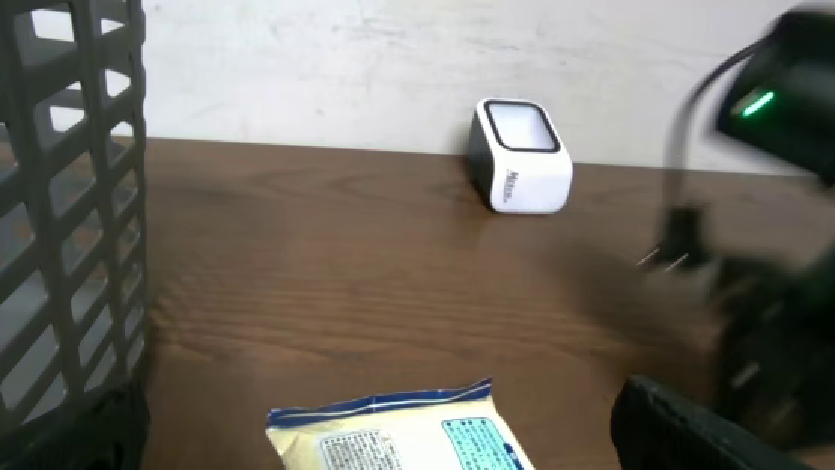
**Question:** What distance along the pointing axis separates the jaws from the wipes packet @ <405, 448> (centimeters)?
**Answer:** About 12.2 cm, forward only.

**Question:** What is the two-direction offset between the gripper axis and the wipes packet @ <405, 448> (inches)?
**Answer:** Shift 0.7 in to the right and 6.1 in down.

